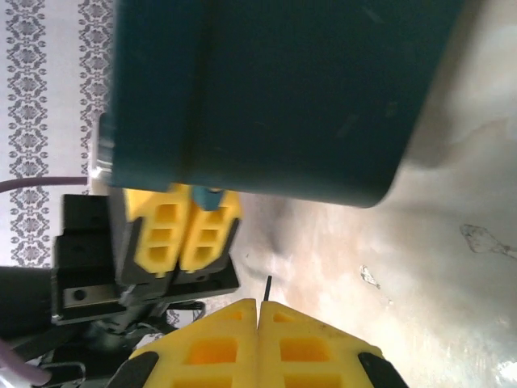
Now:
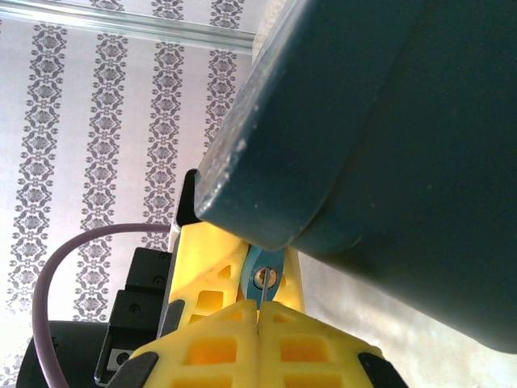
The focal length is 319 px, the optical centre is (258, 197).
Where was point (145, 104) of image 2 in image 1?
[73, 62]
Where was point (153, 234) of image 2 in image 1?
hidden
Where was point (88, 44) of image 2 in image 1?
out of view
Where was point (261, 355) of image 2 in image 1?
on the gripper
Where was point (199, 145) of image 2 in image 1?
hidden
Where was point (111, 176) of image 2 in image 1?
[41, 143]
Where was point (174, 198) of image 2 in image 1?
hidden
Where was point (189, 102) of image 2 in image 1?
hidden
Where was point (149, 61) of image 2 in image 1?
[72, 13]
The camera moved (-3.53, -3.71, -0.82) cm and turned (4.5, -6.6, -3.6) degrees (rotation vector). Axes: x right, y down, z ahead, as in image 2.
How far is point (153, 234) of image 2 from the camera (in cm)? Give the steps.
Same point in image 1: hidden, so can't triangulate
Depth by eye ~ 75.1 cm
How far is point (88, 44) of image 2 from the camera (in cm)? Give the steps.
Same point in image 1: out of view, so can't triangulate
Depth by eye ~ 74.9 cm
